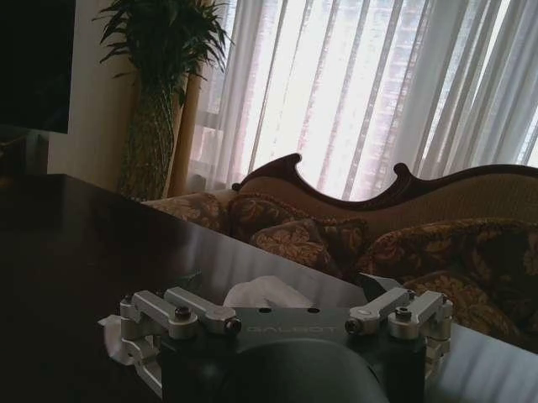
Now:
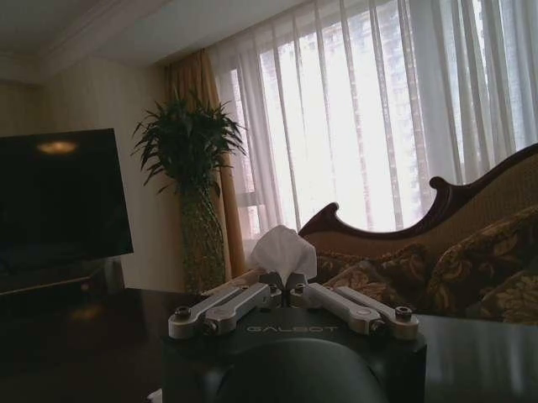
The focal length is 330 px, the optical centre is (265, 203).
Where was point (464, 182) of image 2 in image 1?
[418, 176]
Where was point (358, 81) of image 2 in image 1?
[363, 39]
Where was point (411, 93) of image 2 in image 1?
[407, 74]
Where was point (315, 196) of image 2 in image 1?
[279, 140]
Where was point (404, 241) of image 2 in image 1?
[351, 212]
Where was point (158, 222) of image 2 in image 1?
[103, 109]
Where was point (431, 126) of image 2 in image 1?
[412, 113]
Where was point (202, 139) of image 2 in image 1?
[183, 35]
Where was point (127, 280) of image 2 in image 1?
[51, 160]
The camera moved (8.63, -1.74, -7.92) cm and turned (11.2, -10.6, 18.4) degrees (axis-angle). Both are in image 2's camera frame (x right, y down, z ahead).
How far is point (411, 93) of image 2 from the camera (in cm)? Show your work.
Match in image 1: (407, 74)
Lens distortion: small
Corrected for the turn = (407, 74) rotated by (-11.2, 10.6, -18.4) degrees = (431, 88)
Disparity in x = 431 - 411 = 20 px
Pixels from centre = 431 - 265 = 166 px
Depth = (focal length * move right - pixels from centre * move ahead) / disparity = (330 * 8.63 - 166 * (-7.92)) / 20 = (2847.9 - (-1314.72)) / 20 = 4162.62 / 20 = 208.1 cm
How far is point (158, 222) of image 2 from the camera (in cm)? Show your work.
Match in image 1: (103, 109)
Lens distortion: small
Corrected for the turn = (103, 109) rotated by (-11.2, 10.6, -18.4) degrees = (166, 220)
Disparity in x = 166 - 158 = 8 px, too small to triangulate
Depth by eye ~ 292.9 cm
